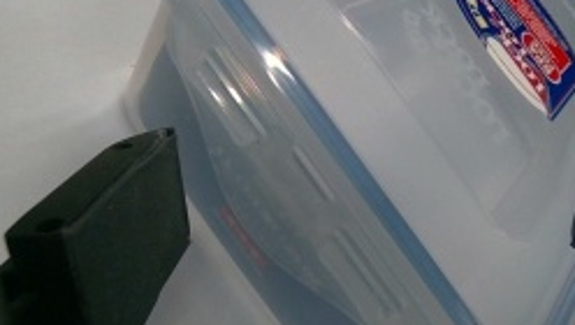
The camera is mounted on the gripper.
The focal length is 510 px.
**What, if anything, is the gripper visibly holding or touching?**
Nothing, as far as can be seen.

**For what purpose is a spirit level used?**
A spirit level is used to check whether a surface is horizontal or vertical.

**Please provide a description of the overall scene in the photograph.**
A translucent plastic container with a clear lid and blue edging fills much of the view, resting on a pale surface. A red, white and blue label is attached to the lid near the upper right corner. A dark gripper finger extends into the view from the lower left.

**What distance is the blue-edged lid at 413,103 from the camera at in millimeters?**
111

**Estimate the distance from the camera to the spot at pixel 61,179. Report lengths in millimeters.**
138

